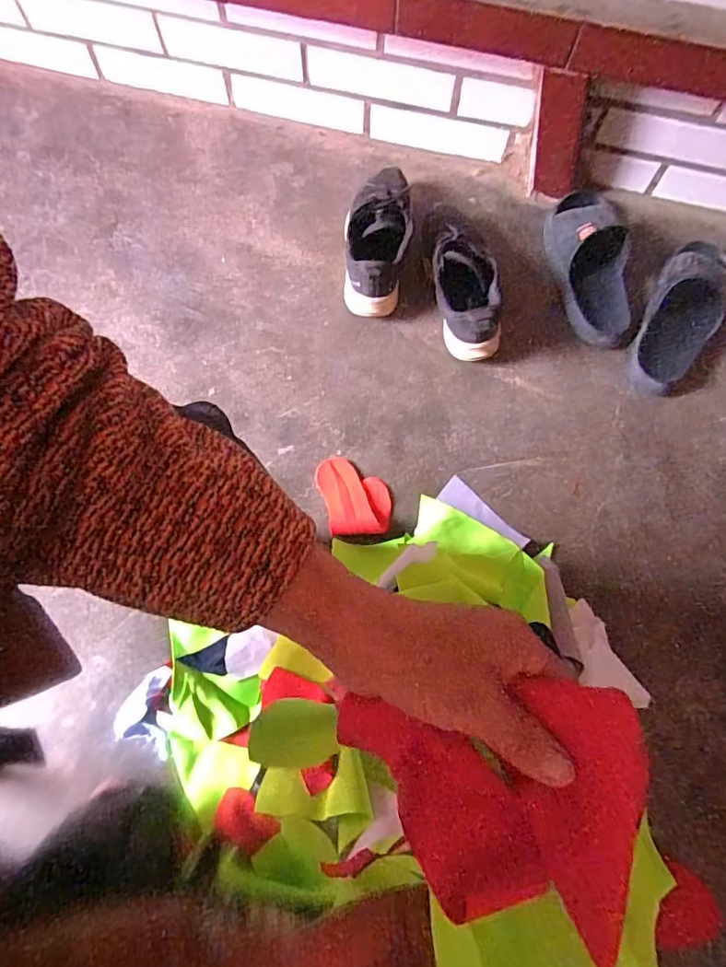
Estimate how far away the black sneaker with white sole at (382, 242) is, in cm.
81.8
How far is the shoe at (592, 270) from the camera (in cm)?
82.8
